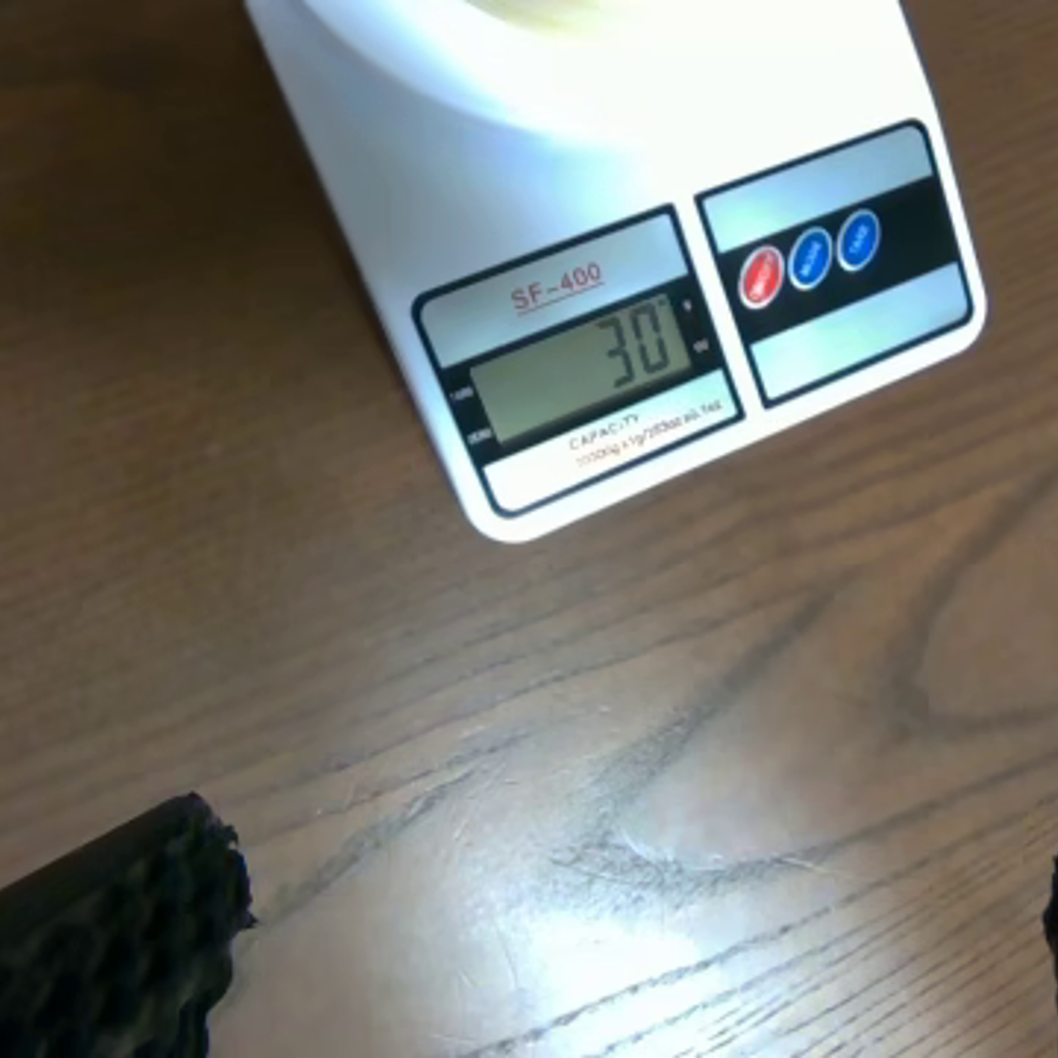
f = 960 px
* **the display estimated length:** 5.1 cm.
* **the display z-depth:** 23.0 cm.
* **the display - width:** 1.9 cm.
